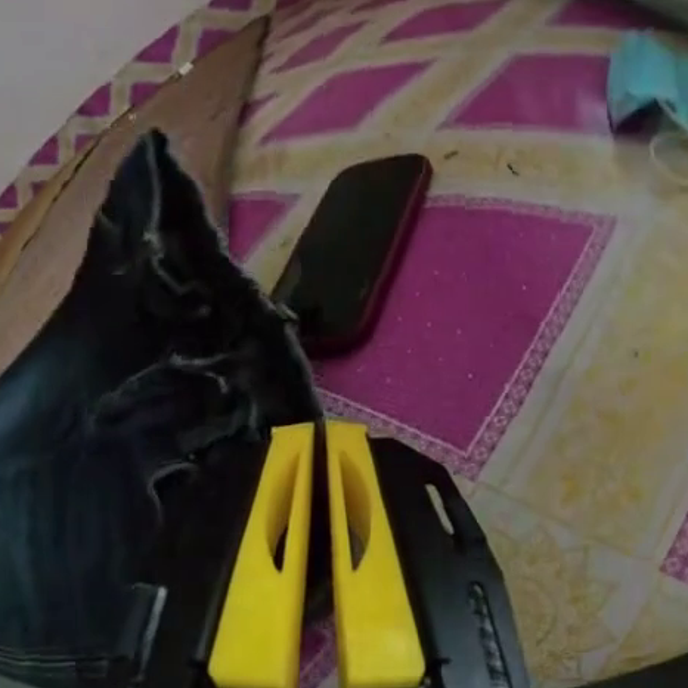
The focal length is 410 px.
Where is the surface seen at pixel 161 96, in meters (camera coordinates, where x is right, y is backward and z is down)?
(-0.761, -1.580, -1.105)

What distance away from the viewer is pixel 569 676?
131 millimetres

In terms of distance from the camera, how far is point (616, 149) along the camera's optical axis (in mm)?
295

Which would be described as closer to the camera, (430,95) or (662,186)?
(662,186)

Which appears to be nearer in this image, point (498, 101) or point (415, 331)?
point (415, 331)

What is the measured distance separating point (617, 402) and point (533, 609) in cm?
11.5

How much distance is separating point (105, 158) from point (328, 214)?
144.9 cm

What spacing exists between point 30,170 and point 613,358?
3115mm

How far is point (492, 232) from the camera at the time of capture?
0.300 metres

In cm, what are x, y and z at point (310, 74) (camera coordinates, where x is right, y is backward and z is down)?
(-5.8, -73.1, -52.2)

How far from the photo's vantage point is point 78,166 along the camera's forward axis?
5.719ft

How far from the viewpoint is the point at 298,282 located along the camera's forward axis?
344mm

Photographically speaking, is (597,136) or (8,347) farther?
(8,347)

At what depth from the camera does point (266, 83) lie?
2.780 feet

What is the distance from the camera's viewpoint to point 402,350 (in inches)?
10.80

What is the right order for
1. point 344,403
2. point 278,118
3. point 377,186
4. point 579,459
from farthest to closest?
point 278,118
point 377,186
point 344,403
point 579,459

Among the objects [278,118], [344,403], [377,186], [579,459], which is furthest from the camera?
[278,118]

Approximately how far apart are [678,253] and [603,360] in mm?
103

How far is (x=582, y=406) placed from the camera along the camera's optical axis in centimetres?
20.2

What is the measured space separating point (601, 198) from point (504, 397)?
18.0 centimetres

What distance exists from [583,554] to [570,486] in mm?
34

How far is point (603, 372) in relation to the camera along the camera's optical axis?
0.206 meters

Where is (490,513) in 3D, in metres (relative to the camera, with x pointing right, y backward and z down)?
(0.076, -0.192, 0.083)
